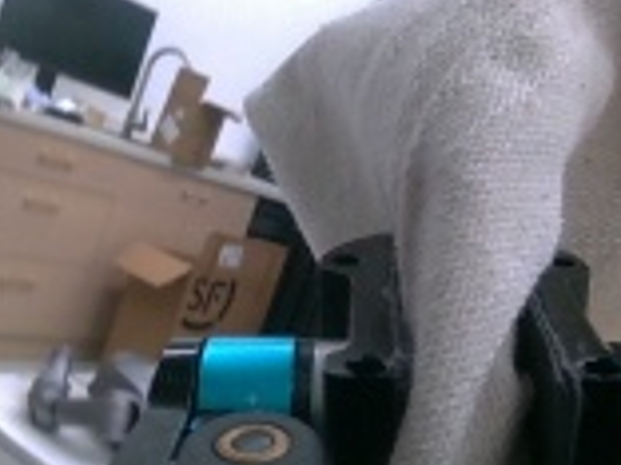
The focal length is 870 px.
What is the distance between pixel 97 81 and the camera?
11.027ft

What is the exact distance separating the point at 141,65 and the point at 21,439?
168.7 cm

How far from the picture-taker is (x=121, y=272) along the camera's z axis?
318.6 centimetres

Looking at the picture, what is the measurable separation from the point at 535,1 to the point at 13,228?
2884 millimetres

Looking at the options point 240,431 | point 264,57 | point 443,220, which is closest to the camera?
point 240,431

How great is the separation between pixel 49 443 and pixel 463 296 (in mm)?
2430

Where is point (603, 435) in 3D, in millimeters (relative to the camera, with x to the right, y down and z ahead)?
(27, 19, 78)

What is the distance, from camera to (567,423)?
8.0cm

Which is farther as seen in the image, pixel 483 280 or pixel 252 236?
pixel 252 236

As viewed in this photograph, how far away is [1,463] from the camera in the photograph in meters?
2.243

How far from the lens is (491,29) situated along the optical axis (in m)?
0.118

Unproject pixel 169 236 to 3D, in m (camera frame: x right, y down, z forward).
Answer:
(-0.528, 0.019, 3.317)

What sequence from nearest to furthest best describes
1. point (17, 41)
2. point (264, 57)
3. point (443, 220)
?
1. point (443, 220)
2. point (17, 41)
3. point (264, 57)

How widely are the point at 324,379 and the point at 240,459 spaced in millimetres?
17

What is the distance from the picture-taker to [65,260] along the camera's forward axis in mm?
3000

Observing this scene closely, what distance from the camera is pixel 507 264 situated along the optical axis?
0.097 metres

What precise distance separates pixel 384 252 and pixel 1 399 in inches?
104.40

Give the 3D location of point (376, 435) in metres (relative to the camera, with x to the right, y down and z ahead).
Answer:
(0.007, 0.021, 0.087)

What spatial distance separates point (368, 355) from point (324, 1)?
4.419 meters

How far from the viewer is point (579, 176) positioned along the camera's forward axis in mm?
128

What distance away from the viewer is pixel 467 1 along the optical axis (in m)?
0.122

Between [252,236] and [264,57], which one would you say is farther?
[264,57]
